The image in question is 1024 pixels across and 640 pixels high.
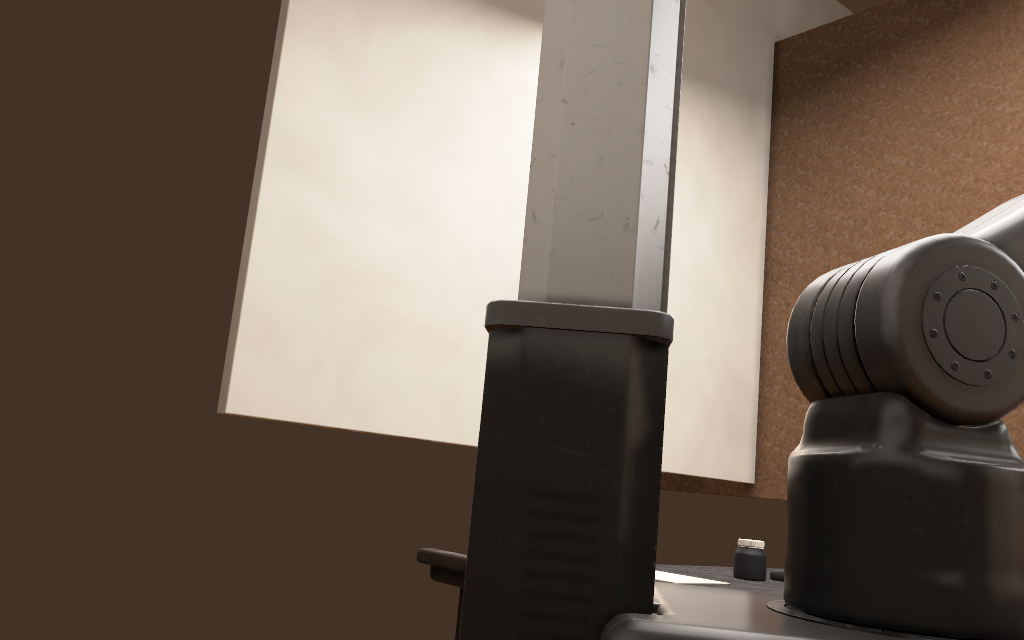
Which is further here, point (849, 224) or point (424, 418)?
point (849, 224)

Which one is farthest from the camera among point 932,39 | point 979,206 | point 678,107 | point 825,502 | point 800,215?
point 800,215

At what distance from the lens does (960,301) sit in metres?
0.53

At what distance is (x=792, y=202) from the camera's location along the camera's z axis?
3.48 m

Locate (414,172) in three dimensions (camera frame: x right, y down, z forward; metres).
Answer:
(-0.269, -0.406, 2.475)

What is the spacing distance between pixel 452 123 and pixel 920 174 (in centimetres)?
166.9

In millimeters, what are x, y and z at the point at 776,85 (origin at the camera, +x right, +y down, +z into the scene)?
(1075, -953, 3651)

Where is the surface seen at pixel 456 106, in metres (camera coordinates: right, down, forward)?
(-0.160, -0.615, 2.590)

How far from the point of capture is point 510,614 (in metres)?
0.50

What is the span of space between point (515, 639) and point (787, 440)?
2.99 meters

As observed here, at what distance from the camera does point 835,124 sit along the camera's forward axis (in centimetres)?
340.3

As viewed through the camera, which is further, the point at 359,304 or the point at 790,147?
the point at 790,147

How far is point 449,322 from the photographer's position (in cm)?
251.2

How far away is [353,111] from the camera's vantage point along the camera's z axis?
2.36 metres

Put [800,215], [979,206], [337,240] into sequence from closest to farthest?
[337,240]
[979,206]
[800,215]

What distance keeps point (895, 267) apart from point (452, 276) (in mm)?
2037

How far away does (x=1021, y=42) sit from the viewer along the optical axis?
292.7 cm

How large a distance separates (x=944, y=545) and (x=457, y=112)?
88.53 inches

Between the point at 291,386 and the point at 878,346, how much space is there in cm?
182.5

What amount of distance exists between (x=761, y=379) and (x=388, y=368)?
1667 mm

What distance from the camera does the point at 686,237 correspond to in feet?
10.58

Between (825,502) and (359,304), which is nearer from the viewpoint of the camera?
(825,502)

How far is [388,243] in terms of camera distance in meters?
2.40
